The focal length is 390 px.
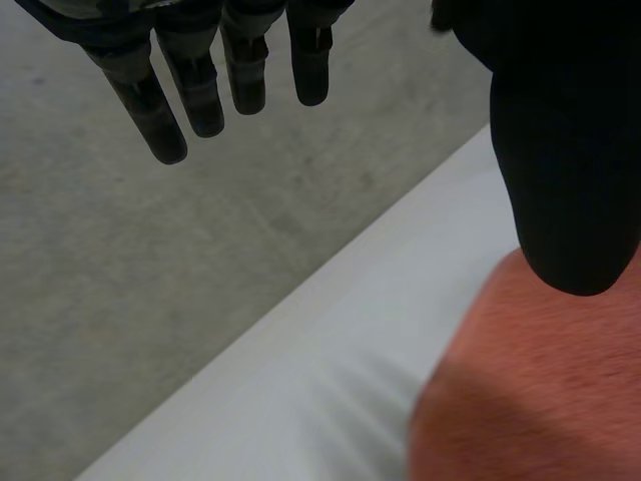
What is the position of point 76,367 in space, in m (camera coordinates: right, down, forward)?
(-0.370, 0.186, 0.588)

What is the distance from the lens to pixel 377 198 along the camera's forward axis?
75.8 cm

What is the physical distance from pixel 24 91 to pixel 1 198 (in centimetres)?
15.6

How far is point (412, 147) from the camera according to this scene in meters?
0.78

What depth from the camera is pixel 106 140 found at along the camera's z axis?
0.59 m

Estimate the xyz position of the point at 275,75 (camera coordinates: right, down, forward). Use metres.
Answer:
(-0.079, -0.293, 0.682)

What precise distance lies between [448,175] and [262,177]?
327 mm

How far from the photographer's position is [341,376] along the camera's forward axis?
372 millimetres

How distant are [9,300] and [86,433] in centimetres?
23.0

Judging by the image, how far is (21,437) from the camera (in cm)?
56.7

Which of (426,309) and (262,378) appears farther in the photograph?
(262,378)

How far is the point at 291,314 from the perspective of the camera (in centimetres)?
60.3

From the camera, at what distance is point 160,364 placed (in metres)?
0.63

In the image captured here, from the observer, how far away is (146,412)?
623 mm

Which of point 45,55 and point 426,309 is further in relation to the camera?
point 45,55

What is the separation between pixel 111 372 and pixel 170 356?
8.8 cm

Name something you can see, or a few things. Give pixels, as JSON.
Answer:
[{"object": "towel", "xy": [541, 392]}]

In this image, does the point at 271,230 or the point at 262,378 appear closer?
the point at 262,378
